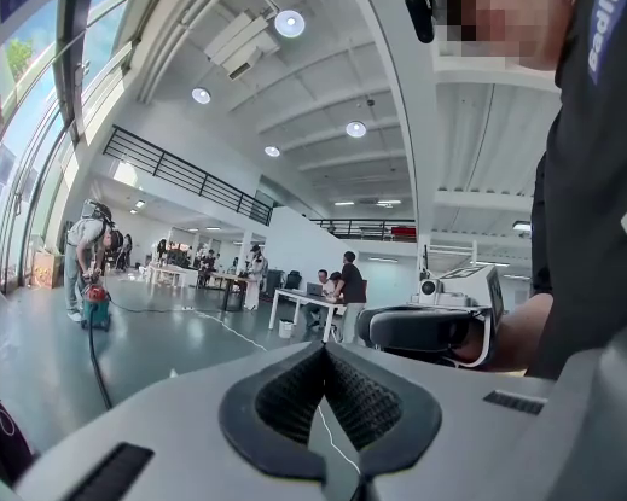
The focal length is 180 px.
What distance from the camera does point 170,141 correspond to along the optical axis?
13.881 feet

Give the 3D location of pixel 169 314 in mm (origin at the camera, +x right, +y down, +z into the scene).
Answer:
(-2448, 1075, 2557)

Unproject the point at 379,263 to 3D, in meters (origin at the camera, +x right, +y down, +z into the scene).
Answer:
(2.657, 0.530, 7.002)

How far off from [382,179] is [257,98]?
6203 mm

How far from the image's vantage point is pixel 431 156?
1.539 meters

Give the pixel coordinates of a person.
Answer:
(87, 244)

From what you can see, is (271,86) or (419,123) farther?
(271,86)

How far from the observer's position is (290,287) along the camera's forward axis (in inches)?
242.30

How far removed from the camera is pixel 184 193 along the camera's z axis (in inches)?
188.73

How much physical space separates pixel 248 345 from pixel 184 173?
547.7cm

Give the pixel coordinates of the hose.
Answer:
(94,362)

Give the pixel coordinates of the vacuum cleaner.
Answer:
[96, 307]

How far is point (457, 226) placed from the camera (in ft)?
11.380

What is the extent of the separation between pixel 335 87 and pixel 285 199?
6.054 meters

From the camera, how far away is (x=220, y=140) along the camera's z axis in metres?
5.579

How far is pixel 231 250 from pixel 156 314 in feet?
19.531

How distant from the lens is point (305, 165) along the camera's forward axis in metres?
8.359

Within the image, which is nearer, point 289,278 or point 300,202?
point 289,278

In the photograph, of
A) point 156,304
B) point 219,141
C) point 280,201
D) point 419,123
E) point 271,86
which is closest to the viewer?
point 419,123

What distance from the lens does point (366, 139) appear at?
19.770ft
